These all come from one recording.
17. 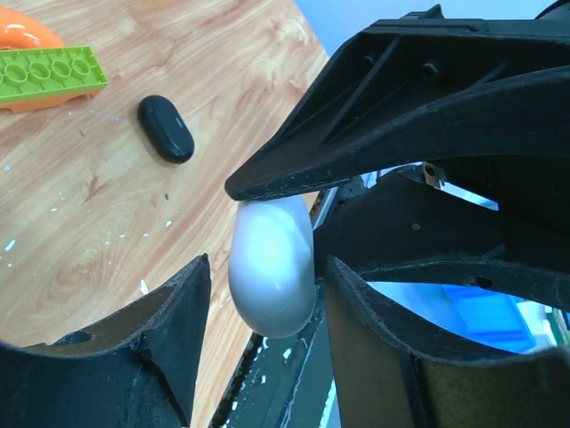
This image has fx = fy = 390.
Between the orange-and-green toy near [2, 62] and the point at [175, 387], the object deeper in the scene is the orange-and-green toy near [2, 62].
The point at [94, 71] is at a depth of thirty centimetres.
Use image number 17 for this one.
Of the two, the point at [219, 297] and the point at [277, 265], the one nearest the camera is the point at [277, 265].
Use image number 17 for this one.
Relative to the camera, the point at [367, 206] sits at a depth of eighteen centimetres.
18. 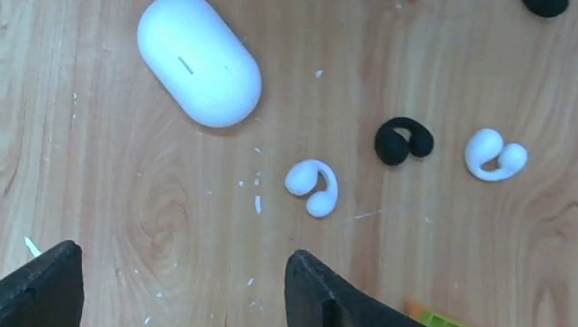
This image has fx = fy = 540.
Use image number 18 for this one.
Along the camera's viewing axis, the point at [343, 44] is twenty-eight centimetres out.
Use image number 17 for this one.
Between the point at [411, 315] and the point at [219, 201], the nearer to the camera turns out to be the point at [411, 315].
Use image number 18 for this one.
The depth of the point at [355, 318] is nine centimetres.
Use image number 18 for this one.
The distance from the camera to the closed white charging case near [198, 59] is twenty-four centimetres.
